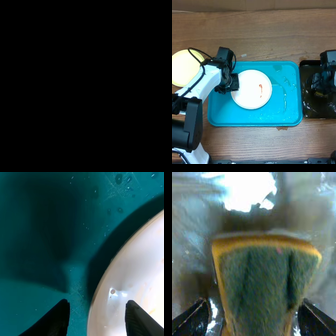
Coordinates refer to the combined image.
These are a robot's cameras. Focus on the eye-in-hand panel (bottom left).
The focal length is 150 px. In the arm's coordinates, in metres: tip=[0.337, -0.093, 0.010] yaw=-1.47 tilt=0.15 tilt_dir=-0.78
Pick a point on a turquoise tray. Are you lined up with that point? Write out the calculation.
Turquoise tray: at (19, 240)
Going straight down, the gripper lands at: (95, 300)
Offset right in the image ≈ -0.045 m
Offset up in the image ≈ 0.042 m
Image right, in the arm's axes = (cos(yaw), sin(yaw)) = (cos(-1.47), sin(-1.47)) = (0.101, -0.995)
Image up, in the arm's axes = (-sin(yaw), cos(yaw)) = (0.995, 0.101)
Move = offset right × image right + offset up × image up = -0.045 × (0.101, -0.995) + 0.042 × (0.995, 0.101) = (0.037, 0.049) m
Goal = tip + move = (0.337, -0.093) + (0.037, 0.049) = (0.374, -0.044) m
Distance to move = √(0.037² + 0.049²) = 0.061 m
Lined up (within 0.02 m)? 0.061 ≥ 0.02, so no
